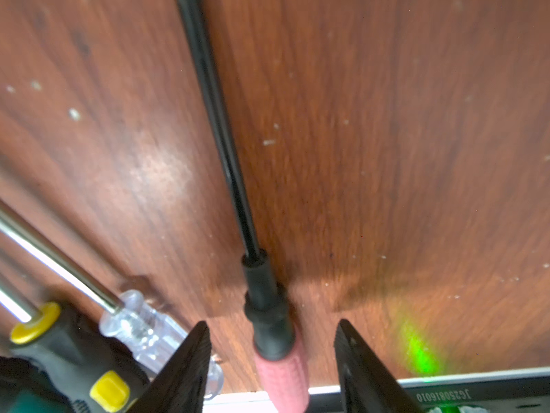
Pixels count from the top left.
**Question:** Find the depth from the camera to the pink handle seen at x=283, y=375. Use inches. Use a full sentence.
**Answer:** The distance between the lens and the pink handle seen at x=283, y=375 is 3.7in.

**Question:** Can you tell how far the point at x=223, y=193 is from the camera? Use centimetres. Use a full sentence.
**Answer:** In camera coordinates, the point at x=223, y=193 has a depth of 6.2cm.

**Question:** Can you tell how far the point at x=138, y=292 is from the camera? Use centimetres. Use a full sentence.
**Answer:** In this image, the depth of the point at x=138, y=292 is roughly 8.6cm.

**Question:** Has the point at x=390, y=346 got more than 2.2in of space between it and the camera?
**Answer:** yes

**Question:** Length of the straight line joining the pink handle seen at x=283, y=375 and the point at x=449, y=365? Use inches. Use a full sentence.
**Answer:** The actual distance between the pink handle seen at x=283, y=375 and the point at x=449, y=365 is close to 4.7in.

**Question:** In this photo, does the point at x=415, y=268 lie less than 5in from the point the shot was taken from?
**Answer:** yes

